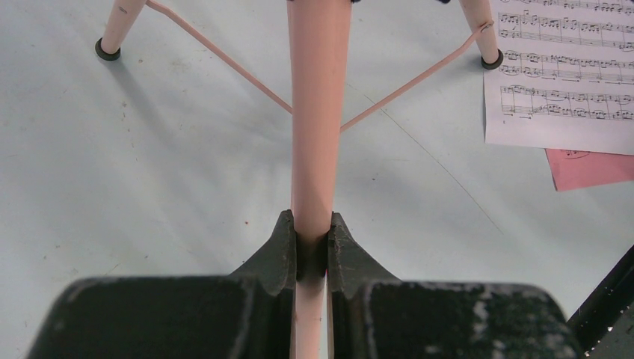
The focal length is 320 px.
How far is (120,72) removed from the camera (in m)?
0.312

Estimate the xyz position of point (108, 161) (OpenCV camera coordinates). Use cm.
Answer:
(-19.6, -1.7, 29.7)

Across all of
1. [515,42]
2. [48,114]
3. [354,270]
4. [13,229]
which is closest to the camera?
[354,270]

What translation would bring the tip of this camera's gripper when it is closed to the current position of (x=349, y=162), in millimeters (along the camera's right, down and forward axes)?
(30, -35, 159)

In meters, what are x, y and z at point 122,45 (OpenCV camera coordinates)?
(-0.197, -0.134, 0.318)

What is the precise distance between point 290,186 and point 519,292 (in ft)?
0.892

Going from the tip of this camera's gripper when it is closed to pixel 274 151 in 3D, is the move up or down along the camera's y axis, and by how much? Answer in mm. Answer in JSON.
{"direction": "up", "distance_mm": 46}

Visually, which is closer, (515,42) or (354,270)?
(354,270)

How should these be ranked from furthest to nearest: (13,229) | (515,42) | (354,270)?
(515,42) > (13,229) > (354,270)

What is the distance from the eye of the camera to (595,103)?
0.332m

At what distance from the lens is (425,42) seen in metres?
0.334

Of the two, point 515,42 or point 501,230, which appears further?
point 515,42

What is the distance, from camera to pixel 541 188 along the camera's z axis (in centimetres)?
31.4

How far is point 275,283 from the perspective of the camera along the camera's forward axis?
0.074m

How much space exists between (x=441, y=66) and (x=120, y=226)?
345 millimetres

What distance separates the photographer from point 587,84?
0.335 m

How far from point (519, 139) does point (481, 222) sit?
0.095 meters

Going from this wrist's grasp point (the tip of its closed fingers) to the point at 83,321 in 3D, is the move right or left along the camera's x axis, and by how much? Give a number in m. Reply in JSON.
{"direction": "left", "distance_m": 0.022}

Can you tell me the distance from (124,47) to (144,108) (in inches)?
2.71

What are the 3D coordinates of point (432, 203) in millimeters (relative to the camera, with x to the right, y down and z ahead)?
(108, 22, 306)

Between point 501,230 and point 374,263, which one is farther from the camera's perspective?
point 501,230

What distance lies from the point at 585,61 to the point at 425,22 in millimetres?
175

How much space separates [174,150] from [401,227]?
224 millimetres

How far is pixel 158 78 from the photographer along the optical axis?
313 millimetres

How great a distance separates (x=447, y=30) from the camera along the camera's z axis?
338mm

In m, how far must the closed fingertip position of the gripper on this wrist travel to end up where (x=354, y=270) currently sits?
0.068

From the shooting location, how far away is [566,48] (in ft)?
1.119
